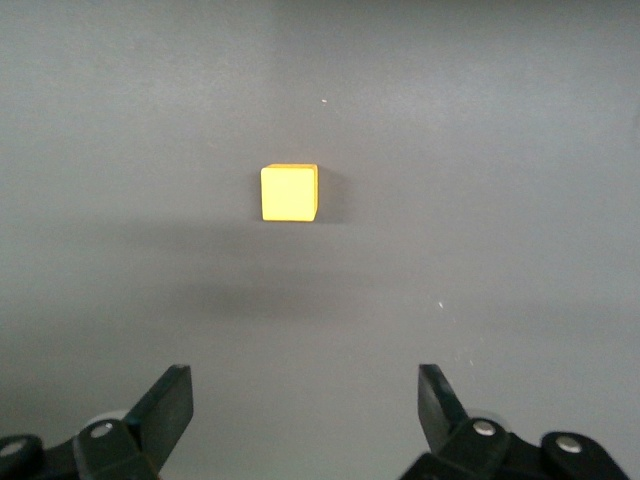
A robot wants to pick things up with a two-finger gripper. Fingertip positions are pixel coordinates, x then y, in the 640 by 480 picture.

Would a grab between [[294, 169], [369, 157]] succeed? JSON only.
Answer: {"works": false, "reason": "finger_hits_object"}

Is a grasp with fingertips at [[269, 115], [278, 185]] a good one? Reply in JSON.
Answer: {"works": false, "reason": "finger_hits_object"}

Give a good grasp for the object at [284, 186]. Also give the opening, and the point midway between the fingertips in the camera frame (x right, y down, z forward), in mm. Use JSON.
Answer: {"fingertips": [[258, 190], [326, 191]], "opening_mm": 69, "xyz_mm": [-31, -51, 394]}

